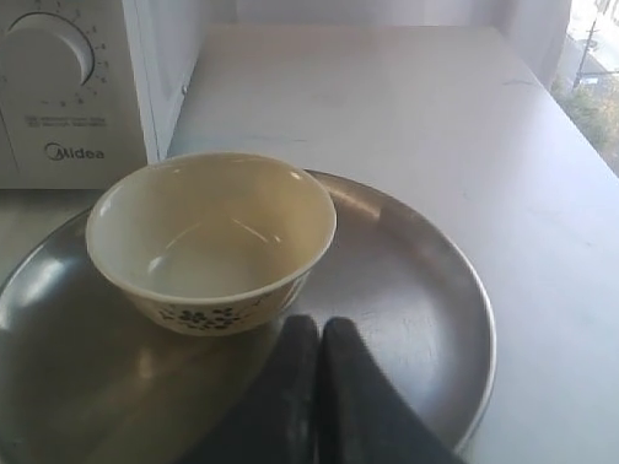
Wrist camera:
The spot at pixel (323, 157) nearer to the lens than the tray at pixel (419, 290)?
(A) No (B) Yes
A
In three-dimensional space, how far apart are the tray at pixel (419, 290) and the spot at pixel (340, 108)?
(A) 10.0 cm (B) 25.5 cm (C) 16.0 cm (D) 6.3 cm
B
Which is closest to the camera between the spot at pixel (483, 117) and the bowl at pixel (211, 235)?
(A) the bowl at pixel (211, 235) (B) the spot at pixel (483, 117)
A
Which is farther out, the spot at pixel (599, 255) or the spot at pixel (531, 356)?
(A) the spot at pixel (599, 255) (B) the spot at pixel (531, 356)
A
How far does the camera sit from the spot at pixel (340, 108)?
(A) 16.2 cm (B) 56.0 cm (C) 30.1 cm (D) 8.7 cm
B
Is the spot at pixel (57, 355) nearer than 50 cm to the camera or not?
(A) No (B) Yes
B
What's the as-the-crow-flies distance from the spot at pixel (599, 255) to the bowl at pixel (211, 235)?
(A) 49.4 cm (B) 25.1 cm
B
